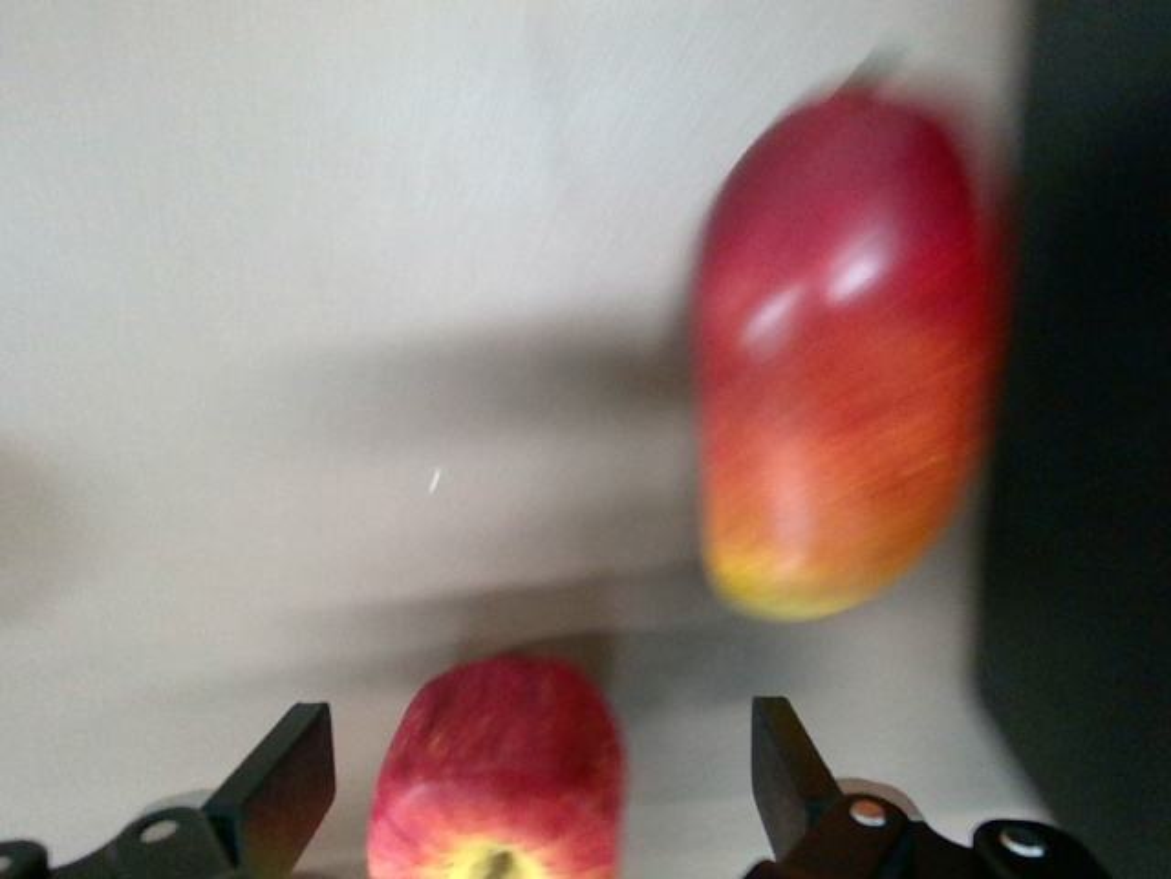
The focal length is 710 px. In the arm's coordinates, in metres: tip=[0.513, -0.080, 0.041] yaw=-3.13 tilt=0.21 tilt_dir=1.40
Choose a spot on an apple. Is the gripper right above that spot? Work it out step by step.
Apple: pixel (494, 771)
Where the gripper would land: (562, 608)
Offset right in the picture ≈ -0.011 m
Offset up in the picture ≈ -0.010 m
Picture right, in the arm's axes = (cos(yaw), sin(yaw)) = (cos(-3.13), sin(-3.13)) = (-1.000, -0.012)
Picture up, in the arm's axes = (-sin(yaw), cos(yaw)) = (0.012, -1.000)
Move = offset right · picture right + offset up · picture up = -0.011 · (-1.000, -0.012) + (-0.010) · (0.012, -1.000) = (0.011, 0.010) m
Target = tip + move = (0.513, -0.080) + (0.011, 0.010) = (0.524, -0.070) m
Length of the move = √(0.011² + 0.010²) = 0.015 m
Lined up (within 0.02 m)? 0.015 < 0.02, so yes
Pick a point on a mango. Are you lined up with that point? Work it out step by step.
Mango: pixel (844, 359)
Where the gripper would land: (562, 608)
Offset right in the picture ≈ 0.060 m
Offset up in the picture ≈ 0.083 m
Picture right, in the arm's axes = (cos(yaw), sin(yaw)) = (cos(-3.13), sin(-3.13)) = (-1.000, -0.012)
Picture up, in the arm's axes = (-sin(yaw), cos(yaw)) = (0.012, -1.000)
Move = offset right · picture right + offset up · picture up = 0.060 · (-1.000, -0.012) + 0.083 · (0.012, -1.000) = (-0.059, -0.084) m
Target = tip + move = (0.513, -0.080) + (-0.059, -0.084) = (0.454, -0.164) m
Length of the move = √((-0.059)² + (-0.084)²) = 0.103 m
Lined up (within 0.02 m)? 0.103 ≥ 0.02, so no
